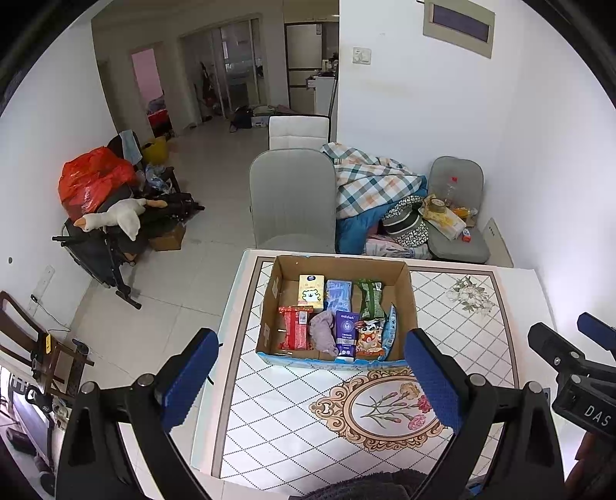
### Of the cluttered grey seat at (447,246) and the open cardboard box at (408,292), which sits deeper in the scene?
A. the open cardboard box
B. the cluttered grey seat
B. the cluttered grey seat

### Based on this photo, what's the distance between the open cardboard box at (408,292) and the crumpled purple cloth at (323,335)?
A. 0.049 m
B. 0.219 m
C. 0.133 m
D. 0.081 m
B. 0.219 m

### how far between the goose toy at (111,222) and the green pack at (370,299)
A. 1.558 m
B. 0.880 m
A. 1.558 m

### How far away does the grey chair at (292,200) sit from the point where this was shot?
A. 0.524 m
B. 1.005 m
B. 1.005 m

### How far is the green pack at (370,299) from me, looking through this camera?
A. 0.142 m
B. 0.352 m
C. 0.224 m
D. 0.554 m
D. 0.554 m

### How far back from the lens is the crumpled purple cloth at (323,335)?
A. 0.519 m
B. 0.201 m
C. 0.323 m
A. 0.519 m

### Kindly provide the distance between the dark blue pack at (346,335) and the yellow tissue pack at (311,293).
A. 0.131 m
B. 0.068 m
A. 0.131 m

